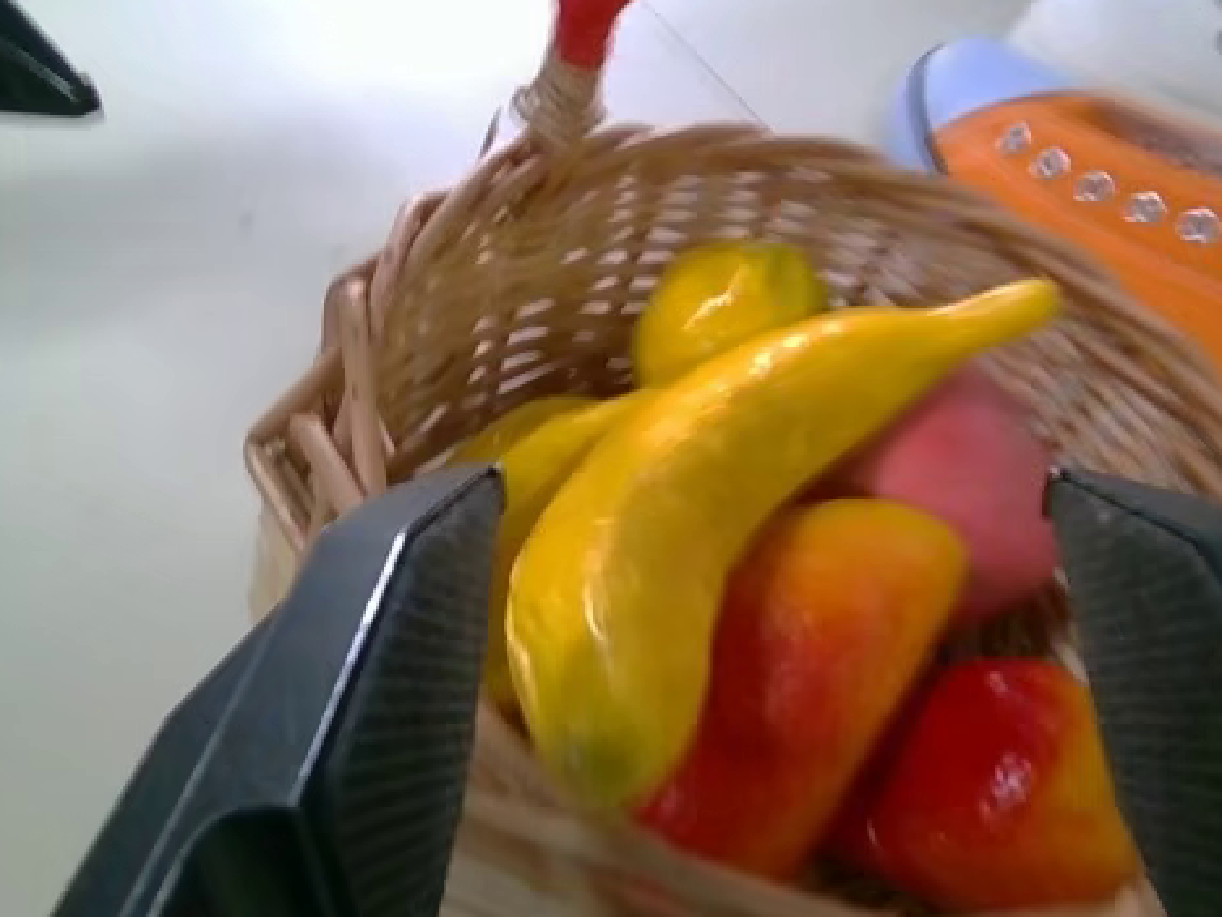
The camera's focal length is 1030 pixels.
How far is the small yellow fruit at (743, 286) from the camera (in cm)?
25.3
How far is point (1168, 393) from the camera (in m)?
0.22
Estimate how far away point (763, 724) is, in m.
0.19
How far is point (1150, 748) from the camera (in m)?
0.08
